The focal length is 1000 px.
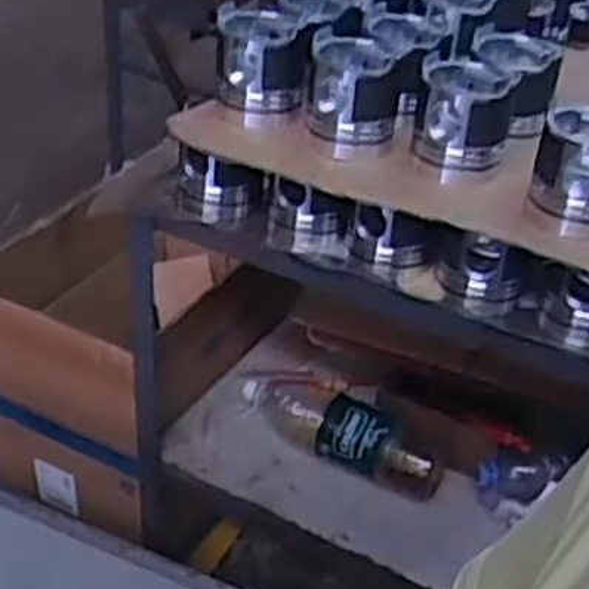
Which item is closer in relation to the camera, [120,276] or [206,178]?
[206,178]

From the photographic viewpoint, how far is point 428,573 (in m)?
1.275

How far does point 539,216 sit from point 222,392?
28.45 inches

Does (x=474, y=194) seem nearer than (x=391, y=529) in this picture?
Yes

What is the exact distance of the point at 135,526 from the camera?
154.4 centimetres

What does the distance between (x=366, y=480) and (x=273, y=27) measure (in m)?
0.638

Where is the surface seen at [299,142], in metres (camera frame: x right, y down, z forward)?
(0.006, -0.157, 1.091)

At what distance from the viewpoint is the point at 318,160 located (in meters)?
1.087

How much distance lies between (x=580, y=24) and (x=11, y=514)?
1101 millimetres

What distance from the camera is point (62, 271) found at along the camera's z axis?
5.233 feet

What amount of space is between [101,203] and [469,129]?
0.420 meters

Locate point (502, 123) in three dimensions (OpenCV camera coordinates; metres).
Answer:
(0.210, -0.170, 1.041)

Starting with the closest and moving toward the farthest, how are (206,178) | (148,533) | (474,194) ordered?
(474,194) < (206,178) < (148,533)

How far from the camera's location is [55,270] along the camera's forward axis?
5.215ft

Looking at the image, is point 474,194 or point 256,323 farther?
point 256,323

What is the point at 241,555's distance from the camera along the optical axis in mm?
1745

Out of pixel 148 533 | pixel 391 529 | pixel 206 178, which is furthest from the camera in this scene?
pixel 148 533

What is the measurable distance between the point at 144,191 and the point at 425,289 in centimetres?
36.0

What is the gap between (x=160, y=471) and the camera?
1406mm

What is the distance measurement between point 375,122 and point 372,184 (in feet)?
0.232

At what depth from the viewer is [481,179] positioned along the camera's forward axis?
1.065 m

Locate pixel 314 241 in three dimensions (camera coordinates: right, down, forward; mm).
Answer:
(23, -58, 1167)

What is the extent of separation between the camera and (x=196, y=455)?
4.778 ft
